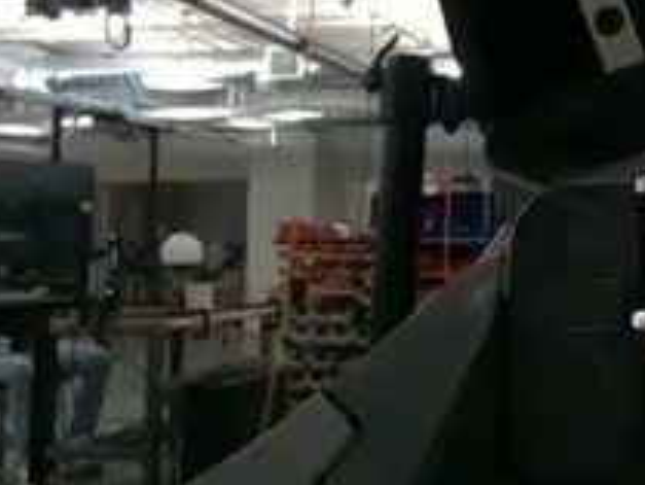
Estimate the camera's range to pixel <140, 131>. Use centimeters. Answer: Its depth is about 521.5 cm.
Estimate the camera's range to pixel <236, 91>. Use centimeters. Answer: Its depth is about 518.1 cm.
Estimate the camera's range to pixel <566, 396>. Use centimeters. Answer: Its depth is about 9.2 cm.
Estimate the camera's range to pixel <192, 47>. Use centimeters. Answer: Its depth is about 512.7 cm.
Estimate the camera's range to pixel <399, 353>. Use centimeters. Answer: Its depth is about 8.4 cm.
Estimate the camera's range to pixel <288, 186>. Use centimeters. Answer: Its depth is about 513.0 cm.
